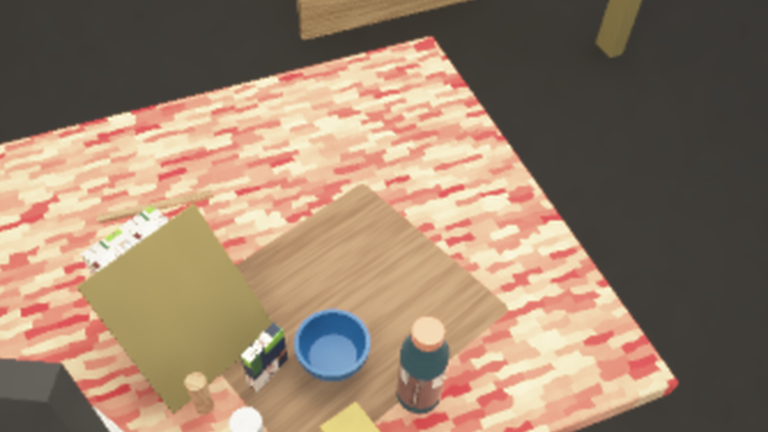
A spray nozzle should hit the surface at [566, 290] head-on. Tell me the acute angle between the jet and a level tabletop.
90°
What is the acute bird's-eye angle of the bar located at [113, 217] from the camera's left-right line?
19°
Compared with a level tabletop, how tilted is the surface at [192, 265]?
49°
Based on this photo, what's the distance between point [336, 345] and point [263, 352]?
10.0 cm
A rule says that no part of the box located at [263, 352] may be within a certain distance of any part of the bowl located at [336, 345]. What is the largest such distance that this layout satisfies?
0.9 cm
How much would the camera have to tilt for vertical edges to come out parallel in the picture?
51°
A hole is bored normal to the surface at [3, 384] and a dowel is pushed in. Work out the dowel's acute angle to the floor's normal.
1°
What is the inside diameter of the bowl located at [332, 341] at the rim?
7.4 cm
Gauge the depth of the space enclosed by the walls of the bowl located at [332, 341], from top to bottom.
3.1 cm
